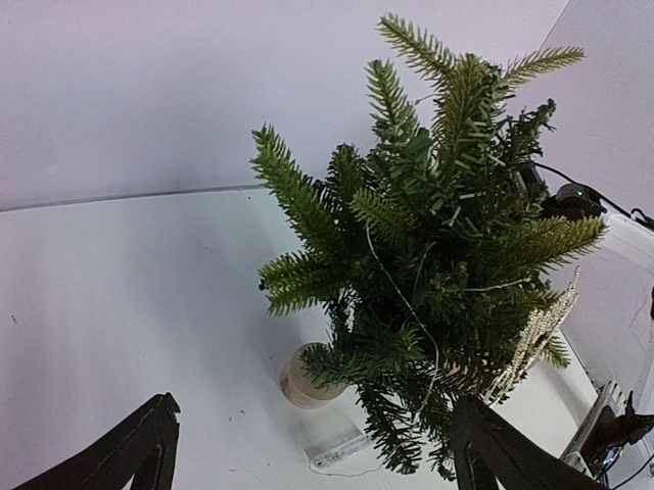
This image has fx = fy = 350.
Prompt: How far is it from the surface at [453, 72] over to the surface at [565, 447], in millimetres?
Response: 714 mm

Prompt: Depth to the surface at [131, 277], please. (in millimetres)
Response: 428 mm

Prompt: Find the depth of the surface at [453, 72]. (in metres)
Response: 0.145 m

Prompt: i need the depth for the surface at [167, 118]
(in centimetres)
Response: 46.6 cm

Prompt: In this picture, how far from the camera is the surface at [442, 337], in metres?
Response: 0.176 m

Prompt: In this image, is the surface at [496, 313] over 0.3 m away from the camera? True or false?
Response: false

